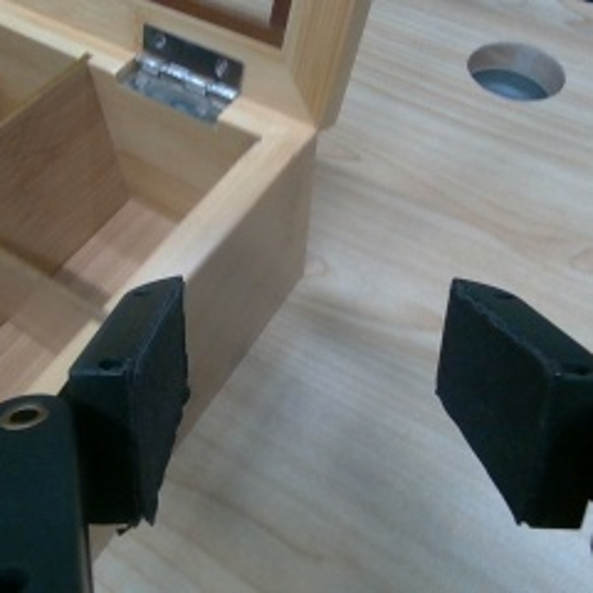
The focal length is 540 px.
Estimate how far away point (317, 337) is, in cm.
20.0
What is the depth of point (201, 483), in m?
0.172
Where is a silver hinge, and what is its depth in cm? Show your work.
Position in the image: (184, 75)
Edges: (173, 108), (197, 48)
Span in pixels = sqrt((197 - 173)**2 + (108 - 48)**2) = 65 px
Physical span ~ 1.9 cm
Distance = focal length * physical span / span in pixels = 540 * 1.9 / 65 = 15.8 cm
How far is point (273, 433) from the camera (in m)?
0.180
